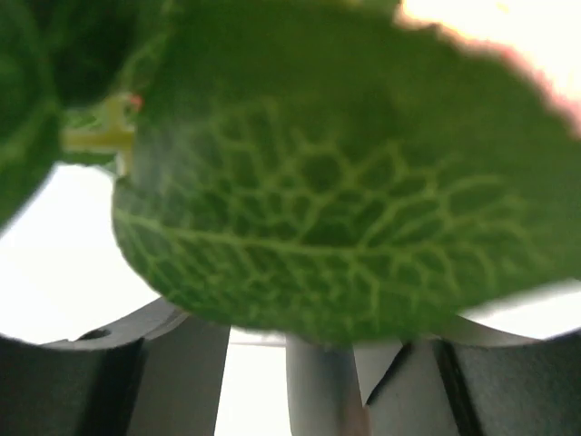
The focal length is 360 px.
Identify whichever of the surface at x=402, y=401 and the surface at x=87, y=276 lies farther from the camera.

The surface at x=87, y=276 is more distant.

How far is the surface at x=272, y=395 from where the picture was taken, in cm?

About 45.7 centimeters from the camera.

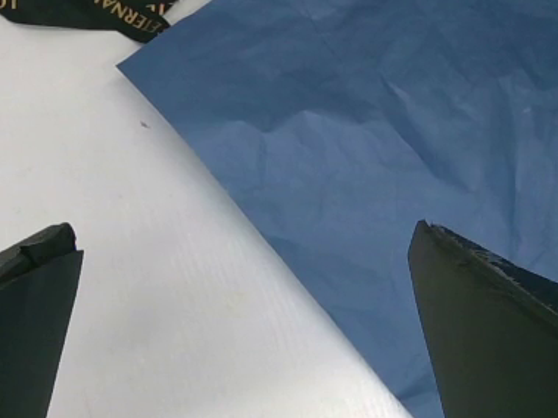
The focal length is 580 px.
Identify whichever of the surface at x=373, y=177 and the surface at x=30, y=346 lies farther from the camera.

The surface at x=373, y=177 is more distant.

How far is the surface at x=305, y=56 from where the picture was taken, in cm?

About 37.7 centimeters from the camera.

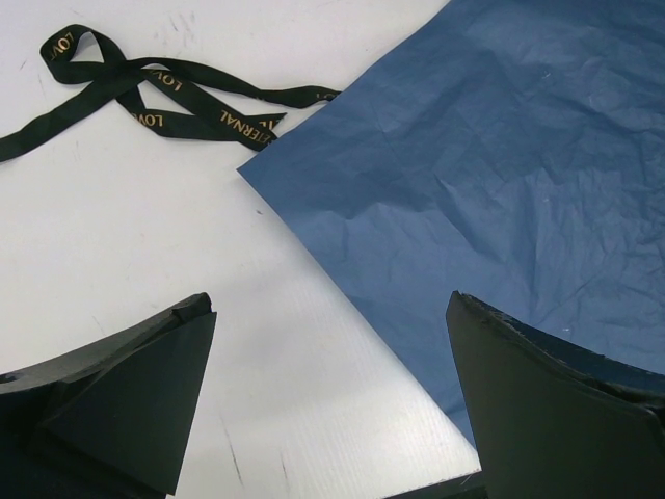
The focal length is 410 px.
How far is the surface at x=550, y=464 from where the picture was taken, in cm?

About 8.0 centimeters from the camera.

